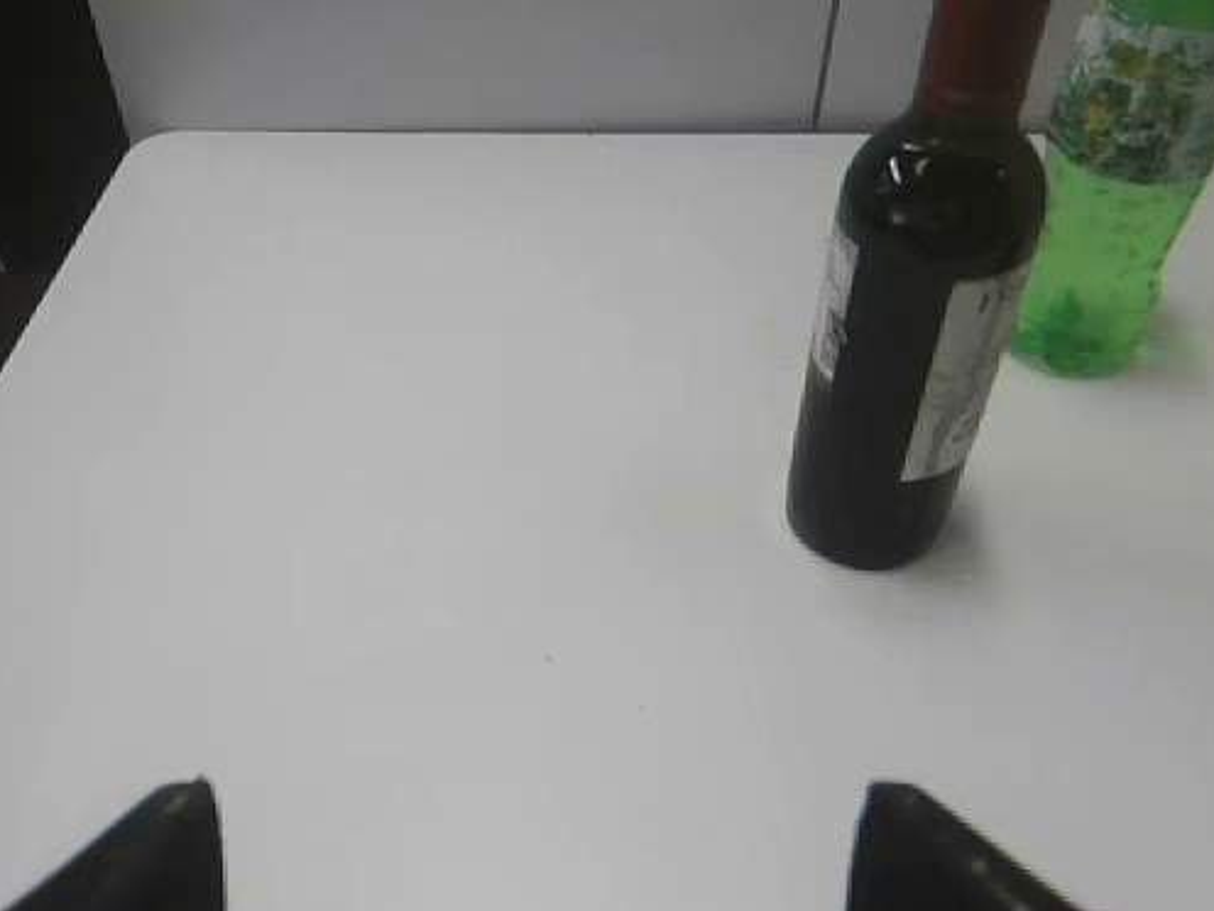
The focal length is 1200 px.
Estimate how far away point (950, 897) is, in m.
0.095
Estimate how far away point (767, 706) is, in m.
0.394
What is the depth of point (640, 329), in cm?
53.2
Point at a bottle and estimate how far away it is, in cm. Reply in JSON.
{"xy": [938, 219], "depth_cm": 33.4}
